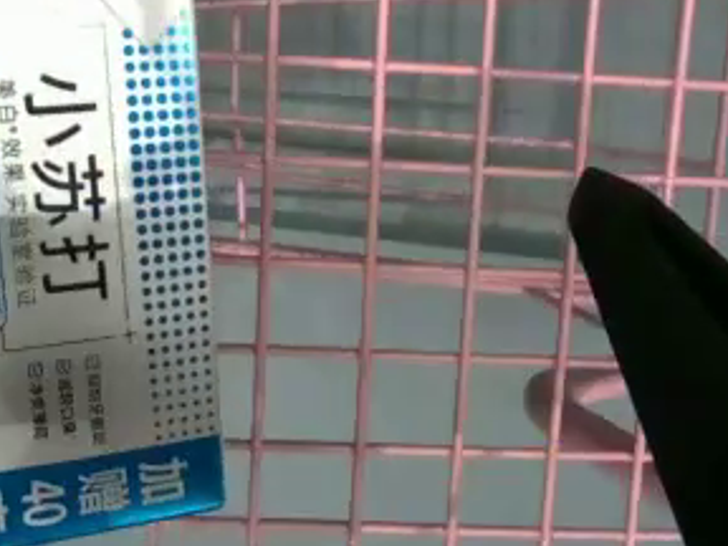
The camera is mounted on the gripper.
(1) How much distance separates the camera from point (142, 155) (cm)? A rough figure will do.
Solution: Depth: 16 centimeters.
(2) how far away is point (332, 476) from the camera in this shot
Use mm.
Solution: Looks like 871 millimeters.
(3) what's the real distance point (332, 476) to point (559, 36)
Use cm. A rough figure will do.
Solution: Around 49 centimeters.
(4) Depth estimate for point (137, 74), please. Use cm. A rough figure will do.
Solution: About 15 centimeters.
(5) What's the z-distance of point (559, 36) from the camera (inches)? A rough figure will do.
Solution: That's 33 inches.
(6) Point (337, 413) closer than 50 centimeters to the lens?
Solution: Nope
